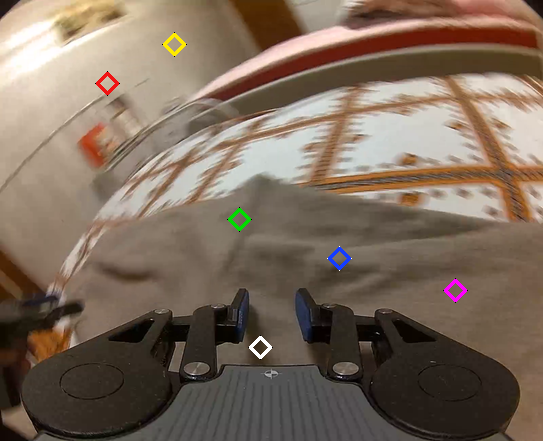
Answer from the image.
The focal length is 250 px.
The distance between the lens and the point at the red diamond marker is one hundred seventy-seven centimetres.
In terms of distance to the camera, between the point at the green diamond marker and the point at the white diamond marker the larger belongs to the point at the green diamond marker.
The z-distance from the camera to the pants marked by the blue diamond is fifteen centimetres.
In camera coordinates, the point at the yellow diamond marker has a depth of two hundred thirty-four centimetres.
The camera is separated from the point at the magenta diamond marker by twelve centimetres.
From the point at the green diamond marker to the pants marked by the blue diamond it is twelve centimetres.
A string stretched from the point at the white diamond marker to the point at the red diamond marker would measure two hundred seventy-seven centimetres.
